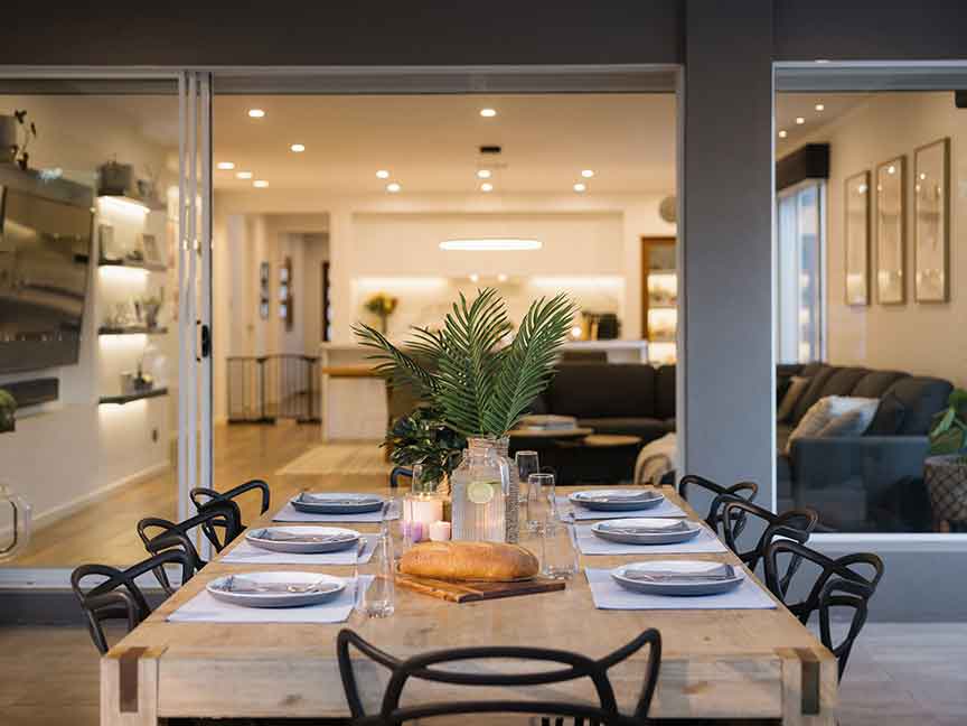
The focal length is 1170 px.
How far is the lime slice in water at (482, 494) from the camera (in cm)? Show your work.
Edge pixels: (467, 492), (495, 492)
True size ≈ 6.2 cm
Size in pixels = 495 − 467 = 28 px
Distance from the camera = focal length × true size ÷ size in pixels = 1170 × 6.2 ÷ 28 = 259.1 cm
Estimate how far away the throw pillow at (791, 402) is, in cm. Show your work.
Edge pixels: (802, 376), (779, 422)
True size ≈ 22.8 cm
Size in pixels = √((802 − 779)² + (422 − 376)²) = 51 px
Distance from the camera = focal length × true size ÷ size in pixels = 1170 × 22.8 ÷ 51 = 523.1 cm
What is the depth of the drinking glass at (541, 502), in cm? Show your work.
Edge pixels: (541, 472), (541, 532)
True size ≈ 14.0 cm
Size in pixels = 532 − 472 = 60 px
Distance from the camera = focal length × true size ÷ size in pixels = 1170 × 14.0 ÷ 60 = 273.0 cm
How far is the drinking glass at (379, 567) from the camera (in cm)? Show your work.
Edge pixels: (383, 523), (379, 617)
True size ≈ 17.0 cm
Size in pixels = √((383 − 379)² + (617 − 523)²) = 94 px
Distance from the camera = focal length × true size ÷ size in pixels = 1170 × 17.0 ÷ 94 = 211.6 cm
